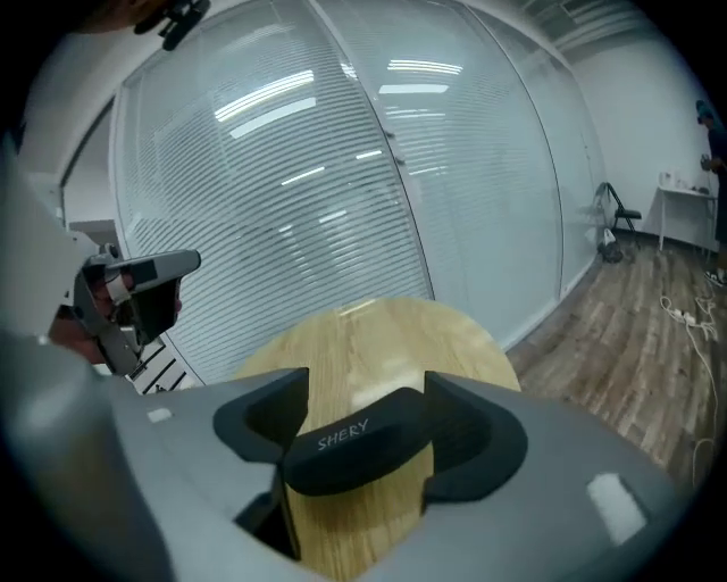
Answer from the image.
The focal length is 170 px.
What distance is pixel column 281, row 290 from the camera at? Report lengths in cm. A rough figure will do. That's 53 centimetres.
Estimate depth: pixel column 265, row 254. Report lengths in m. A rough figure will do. Somewhere near 0.49 metres.
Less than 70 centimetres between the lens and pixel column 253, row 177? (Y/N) Y
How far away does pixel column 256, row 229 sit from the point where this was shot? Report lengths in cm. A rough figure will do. That's 46 centimetres.
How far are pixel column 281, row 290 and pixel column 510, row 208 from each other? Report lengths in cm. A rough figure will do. Just about 100 centimetres.
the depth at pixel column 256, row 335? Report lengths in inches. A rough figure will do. 21 inches.
